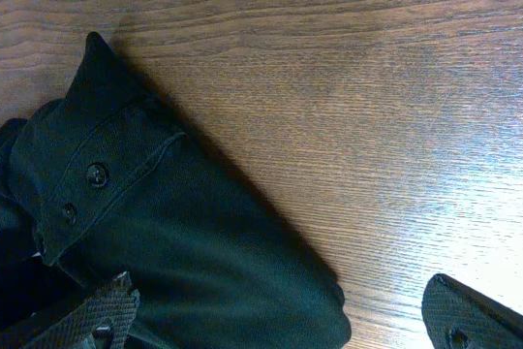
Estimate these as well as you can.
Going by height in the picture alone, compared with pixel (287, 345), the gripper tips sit higher.
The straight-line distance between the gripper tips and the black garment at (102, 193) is 12.9 centimeters.
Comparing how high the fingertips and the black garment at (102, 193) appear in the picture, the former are lower.
